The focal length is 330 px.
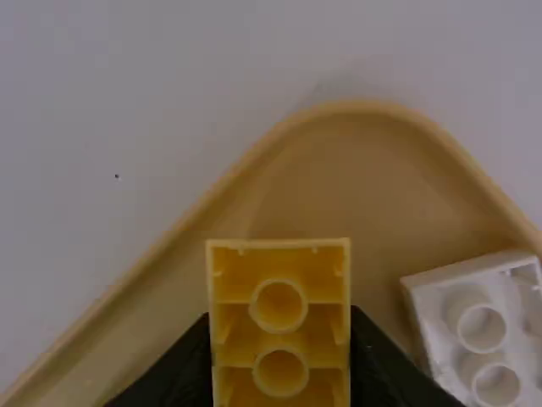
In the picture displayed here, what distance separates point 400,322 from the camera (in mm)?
98

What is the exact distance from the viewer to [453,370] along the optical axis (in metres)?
0.09

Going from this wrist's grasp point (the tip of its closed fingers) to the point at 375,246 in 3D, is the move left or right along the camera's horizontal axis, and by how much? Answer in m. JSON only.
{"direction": "right", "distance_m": 0.028}

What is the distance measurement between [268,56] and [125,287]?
82mm

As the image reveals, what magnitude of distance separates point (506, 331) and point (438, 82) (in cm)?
7.0

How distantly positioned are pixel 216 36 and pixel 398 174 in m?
0.07

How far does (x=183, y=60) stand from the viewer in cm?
9.9

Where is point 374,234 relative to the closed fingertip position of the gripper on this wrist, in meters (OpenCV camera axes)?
(0.028, -0.026, 0.002)

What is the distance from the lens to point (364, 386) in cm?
7.2

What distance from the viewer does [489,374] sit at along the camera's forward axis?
8.7 cm

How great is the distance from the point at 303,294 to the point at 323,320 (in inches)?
0.46

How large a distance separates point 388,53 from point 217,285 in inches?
3.15

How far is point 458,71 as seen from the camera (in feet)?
0.31

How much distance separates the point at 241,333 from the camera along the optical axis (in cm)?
8.3

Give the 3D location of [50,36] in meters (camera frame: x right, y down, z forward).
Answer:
(-0.070, -0.052, 0.101)

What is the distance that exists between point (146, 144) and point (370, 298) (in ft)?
0.27

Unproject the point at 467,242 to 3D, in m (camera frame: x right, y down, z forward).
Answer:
(0.055, 0.010, 0.094)

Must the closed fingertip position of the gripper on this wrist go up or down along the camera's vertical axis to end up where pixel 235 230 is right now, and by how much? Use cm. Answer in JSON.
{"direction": "up", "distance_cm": 2.7}

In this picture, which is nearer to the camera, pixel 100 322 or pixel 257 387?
pixel 257 387

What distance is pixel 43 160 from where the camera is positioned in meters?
0.10

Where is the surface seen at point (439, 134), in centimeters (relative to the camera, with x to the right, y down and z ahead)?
(4.5, -2.0, 9.1)

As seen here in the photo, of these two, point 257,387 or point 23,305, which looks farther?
point 23,305

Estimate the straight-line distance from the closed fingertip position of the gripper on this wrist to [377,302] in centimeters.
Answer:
3.0

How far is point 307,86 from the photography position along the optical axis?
98mm
